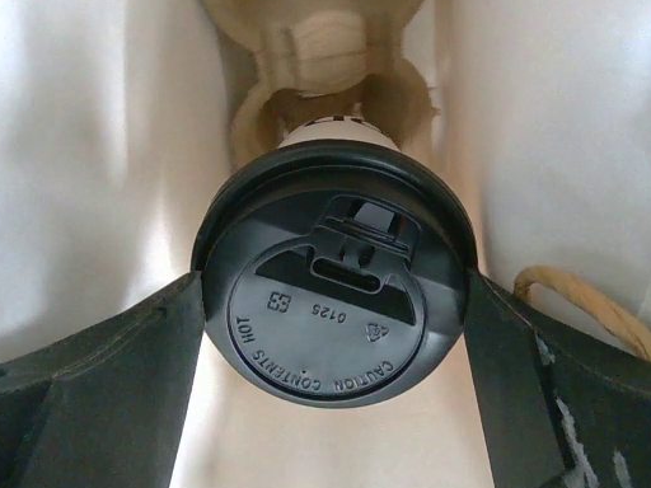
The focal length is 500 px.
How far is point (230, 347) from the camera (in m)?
0.142
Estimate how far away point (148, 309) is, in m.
0.109
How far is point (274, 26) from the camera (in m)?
0.218
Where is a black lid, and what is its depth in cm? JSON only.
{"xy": [335, 249], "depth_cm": 13.1}
